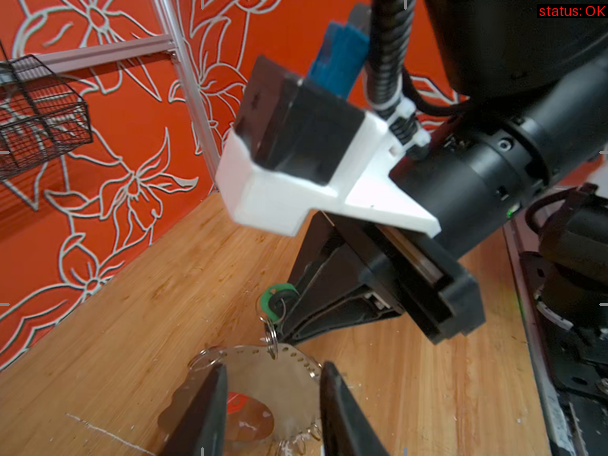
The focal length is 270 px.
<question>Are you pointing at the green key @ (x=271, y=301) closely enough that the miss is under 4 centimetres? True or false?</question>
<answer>true</answer>
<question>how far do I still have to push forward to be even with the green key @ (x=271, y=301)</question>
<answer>5.8 centimetres</answer>
